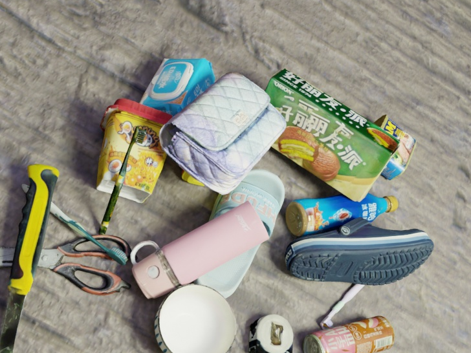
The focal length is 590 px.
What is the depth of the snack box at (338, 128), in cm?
101.0
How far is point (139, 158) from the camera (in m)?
0.84
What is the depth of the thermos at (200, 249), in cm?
86.8
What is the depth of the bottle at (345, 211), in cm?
104.3
